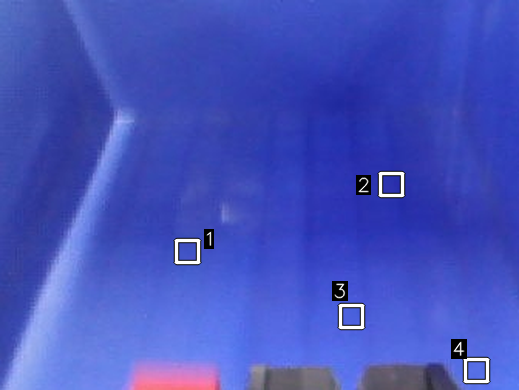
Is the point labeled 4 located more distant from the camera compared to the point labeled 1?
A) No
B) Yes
A
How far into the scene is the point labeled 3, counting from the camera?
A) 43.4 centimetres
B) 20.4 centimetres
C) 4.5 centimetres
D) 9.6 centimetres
A
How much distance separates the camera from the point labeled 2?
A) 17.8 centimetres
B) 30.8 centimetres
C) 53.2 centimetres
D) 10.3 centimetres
C
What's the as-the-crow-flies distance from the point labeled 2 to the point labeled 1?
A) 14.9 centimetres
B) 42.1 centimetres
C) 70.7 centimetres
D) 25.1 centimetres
A
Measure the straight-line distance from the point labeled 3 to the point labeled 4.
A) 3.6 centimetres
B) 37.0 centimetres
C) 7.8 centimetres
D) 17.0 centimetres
C
